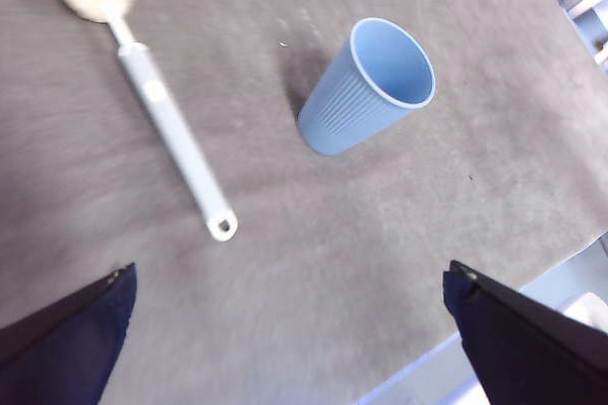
Approaching the handle to sweep it over to the ribbed blue cup: come at it from the left or right, in camera terms?

left

Spin the picture a full turn in its own plane. Which side of the handle is the ribbed blue cup on then, right or left?

right

